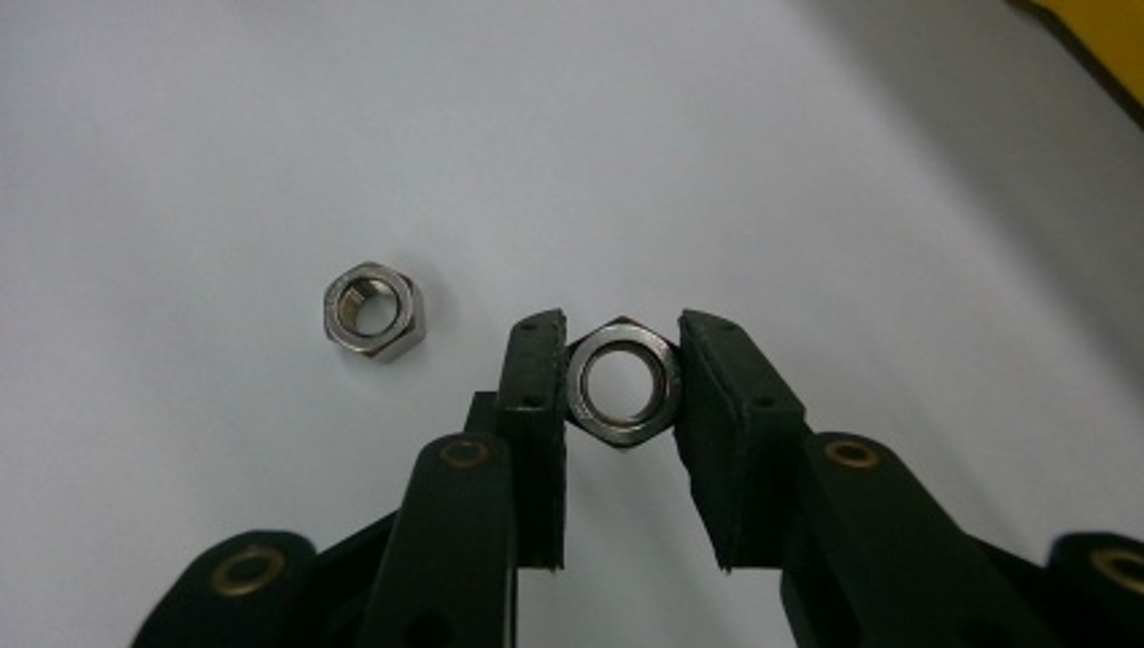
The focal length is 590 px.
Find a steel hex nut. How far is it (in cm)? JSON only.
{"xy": [581, 390], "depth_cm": 9.3}
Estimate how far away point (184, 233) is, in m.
0.150
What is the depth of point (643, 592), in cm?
13.3
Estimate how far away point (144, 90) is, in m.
0.159
